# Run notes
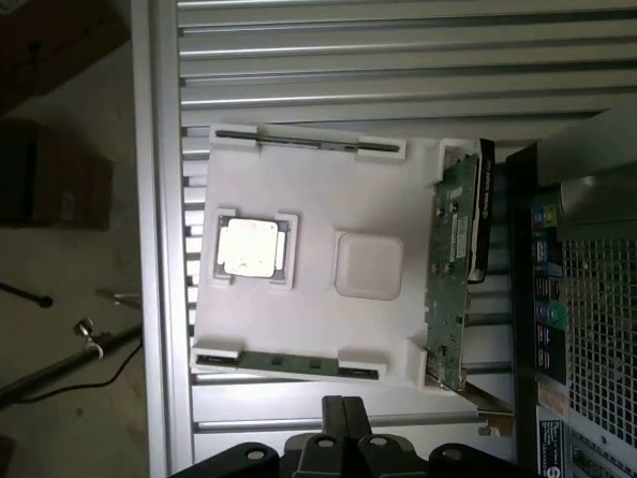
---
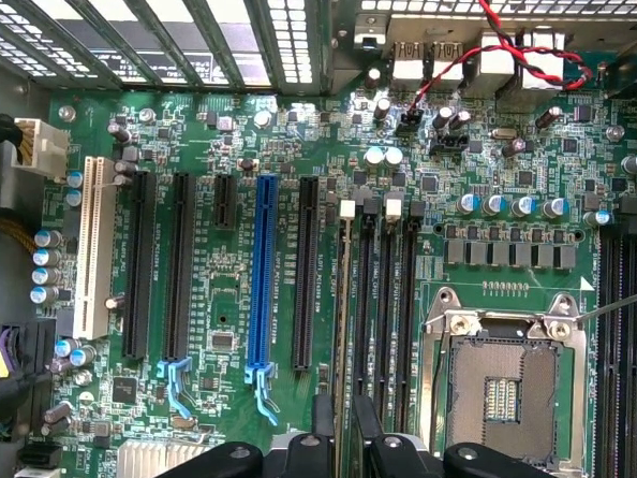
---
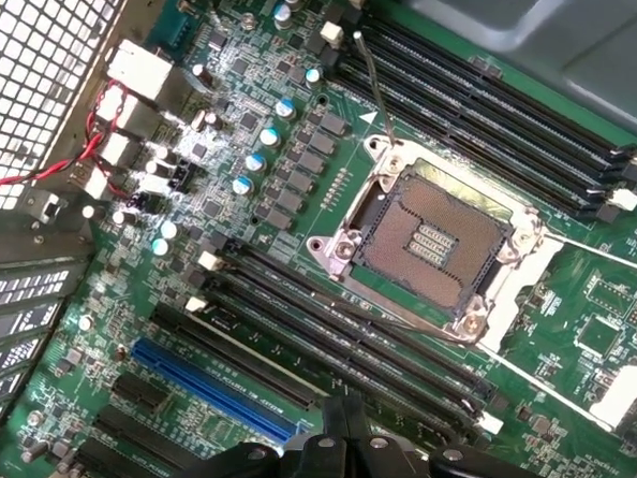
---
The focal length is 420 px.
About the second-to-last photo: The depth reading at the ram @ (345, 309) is 20.0 cm.
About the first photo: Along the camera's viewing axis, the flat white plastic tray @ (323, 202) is 33.2 cm out.
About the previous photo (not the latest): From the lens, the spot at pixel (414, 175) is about 20.8 cm away.
